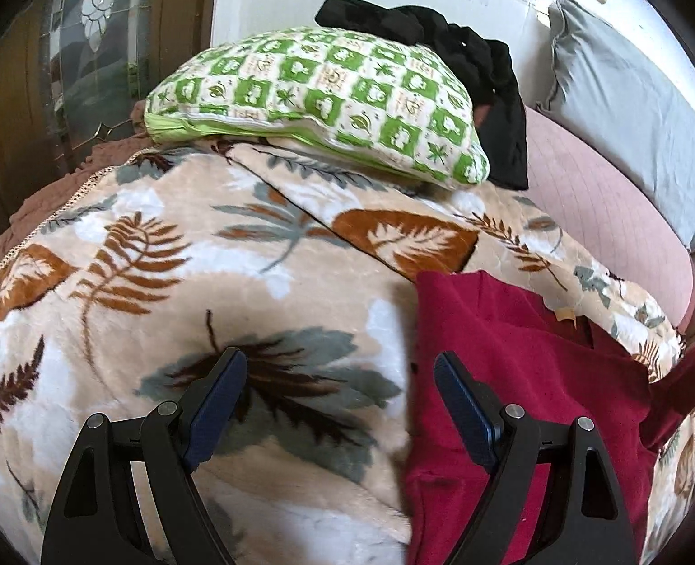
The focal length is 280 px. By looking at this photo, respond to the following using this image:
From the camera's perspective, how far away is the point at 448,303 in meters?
0.183

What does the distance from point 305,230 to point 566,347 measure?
0.956ft

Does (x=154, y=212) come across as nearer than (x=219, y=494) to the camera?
No

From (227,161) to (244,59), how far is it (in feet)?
0.482

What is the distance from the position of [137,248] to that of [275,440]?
0.635 ft

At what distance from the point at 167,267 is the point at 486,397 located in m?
0.242

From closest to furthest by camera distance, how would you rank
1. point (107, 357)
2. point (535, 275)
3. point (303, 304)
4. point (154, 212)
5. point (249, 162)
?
point (107, 357), point (303, 304), point (154, 212), point (535, 275), point (249, 162)

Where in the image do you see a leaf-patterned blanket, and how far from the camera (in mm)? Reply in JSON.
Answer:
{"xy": [172, 278], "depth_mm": 200}

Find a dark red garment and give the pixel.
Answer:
(515, 377)

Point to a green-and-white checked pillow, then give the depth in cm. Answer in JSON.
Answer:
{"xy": [325, 101], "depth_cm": 27.0}

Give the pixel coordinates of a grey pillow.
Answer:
(623, 106)

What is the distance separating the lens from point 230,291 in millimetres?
207

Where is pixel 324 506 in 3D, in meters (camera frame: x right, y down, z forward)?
(-0.011, 0.121, 0.114)

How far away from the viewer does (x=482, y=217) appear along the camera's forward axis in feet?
1.250

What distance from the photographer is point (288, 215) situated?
11.04 inches

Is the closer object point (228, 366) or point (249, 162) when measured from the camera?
point (228, 366)

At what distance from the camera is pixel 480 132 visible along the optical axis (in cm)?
38.0

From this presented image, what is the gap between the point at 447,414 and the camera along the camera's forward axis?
5.87 inches

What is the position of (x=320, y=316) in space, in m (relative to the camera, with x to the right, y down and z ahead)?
(-0.020, 0.025, 0.209)

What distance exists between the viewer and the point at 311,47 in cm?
25.5

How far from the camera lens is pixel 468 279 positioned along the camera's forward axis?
8.76 inches

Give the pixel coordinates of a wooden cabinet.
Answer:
[23, 79]
